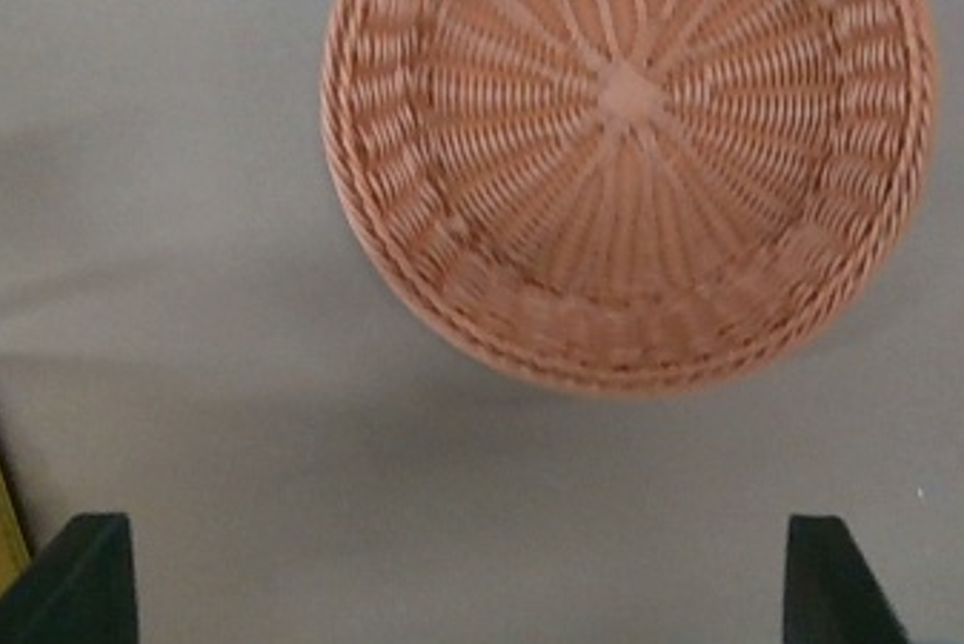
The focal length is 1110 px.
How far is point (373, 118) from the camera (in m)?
0.55
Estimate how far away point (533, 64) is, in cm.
56.7
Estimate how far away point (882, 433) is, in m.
0.61
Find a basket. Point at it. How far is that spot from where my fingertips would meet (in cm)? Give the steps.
Where the fingertips would meet: at (468, 533), depth ~ 16.3 cm
Basket: at (630, 84), depth ~ 56.7 cm
Ahead = object depth - fingertip depth = 56.7 - 16.3 = 40.4 cm
Right of the fingertips ~ 5.3 cm
Down from the fingertips ~ -10.0 cm
Total distance = sqrt(ahead**2 + right**2 + down**2) = sqrt(40.4**2 + 5.3**2 + (-10.0)**2) = 42.0 cm
